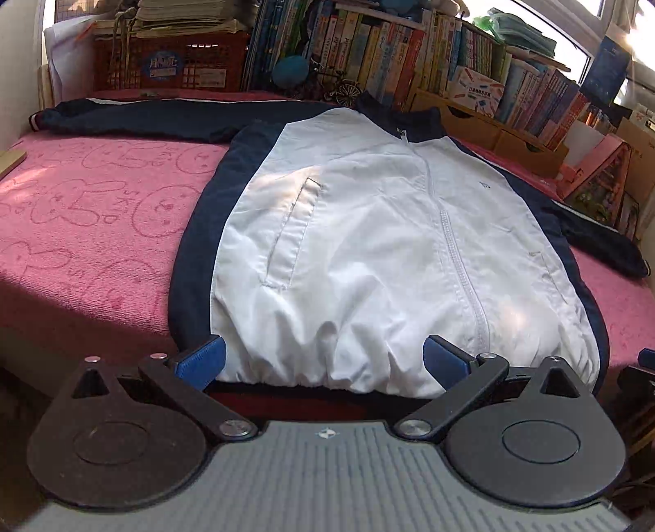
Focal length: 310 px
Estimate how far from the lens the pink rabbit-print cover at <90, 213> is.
20.5 cm
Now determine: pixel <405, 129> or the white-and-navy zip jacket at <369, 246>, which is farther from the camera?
Pixel <405, 129>
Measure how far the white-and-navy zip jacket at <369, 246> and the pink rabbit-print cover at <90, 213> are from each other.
24.1 cm
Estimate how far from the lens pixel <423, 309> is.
19.3 cm
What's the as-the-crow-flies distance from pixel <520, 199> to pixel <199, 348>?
49.7 cm
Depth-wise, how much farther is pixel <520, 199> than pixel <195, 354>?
31.4 cm
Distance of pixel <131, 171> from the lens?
26.2 cm
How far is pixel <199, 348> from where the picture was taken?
10.8 cm
